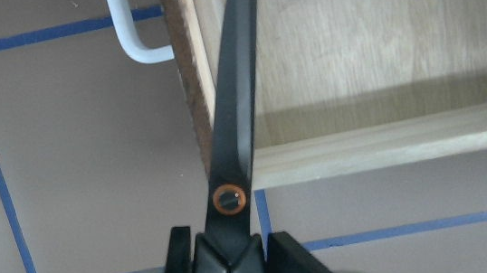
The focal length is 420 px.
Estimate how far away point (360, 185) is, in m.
0.389
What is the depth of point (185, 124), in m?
0.379
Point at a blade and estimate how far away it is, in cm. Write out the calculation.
Pixel: (226, 231)
Endpoints: (216, 96), (254, 97)
Apparent span = √((254 − 216)² + (97 − 96)²) = 38 px
Actual span ≈ 1.2 cm
Depth = focal length × actual span ÷ apparent span = 420 × 1.2 ÷ 38 = 13.3 cm
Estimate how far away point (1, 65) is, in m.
0.369
